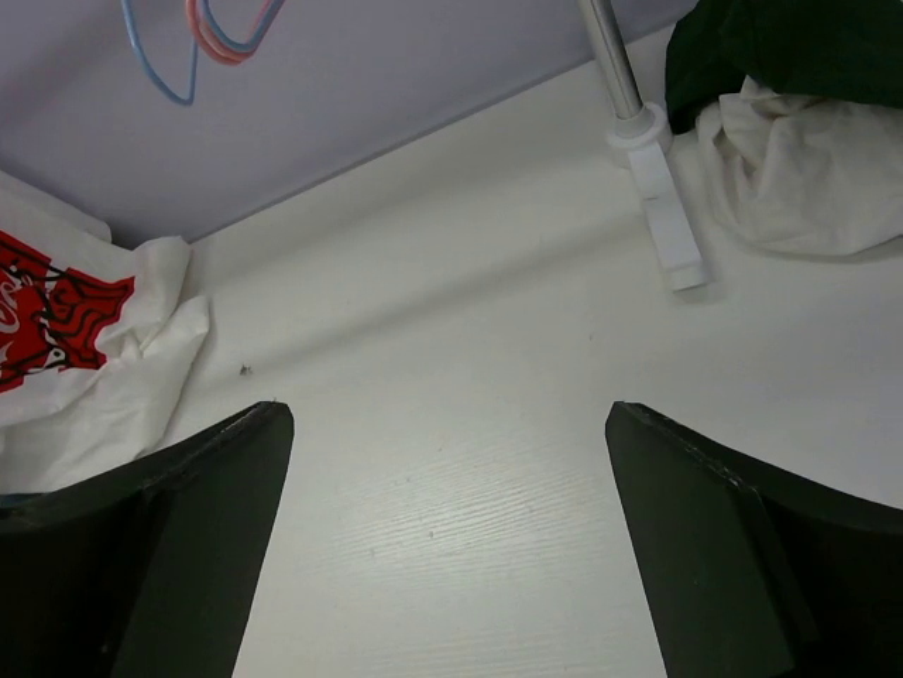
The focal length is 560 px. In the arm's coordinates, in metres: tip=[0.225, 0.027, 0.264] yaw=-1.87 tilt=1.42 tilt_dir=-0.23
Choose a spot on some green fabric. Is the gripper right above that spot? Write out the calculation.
Green fabric: at (820, 48)
Going straight down, the gripper lands at: (627, 567)
Offset right in the picture ≈ 0.192 m
Offset up in the picture ≈ 0.293 m
Picture right, in the arm's axes = (cos(yaw), sin(yaw)) = (cos(-1.87), sin(-1.87)) = (-0.295, -0.956)
Picture up, in the arm's axes = (-sin(yaw), cos(yaw)) = (0.956, -0.295)
Move = offset right * picture right + offset up * picture up = 0.192 * (-0.295, -0.956) + 0.293 * (0.956, -0.295) = (0.223, -0.270) m
Goal = tip + move = (0.225, 0.027) + (0.223, -0.270) = (0.448, -0.243) m
Length of the move = sqrt(0.223^2 + (-0.270)^2) = 0.350 m
Lined up (within 0.02 m)? 0.350 >= 0.02, so no
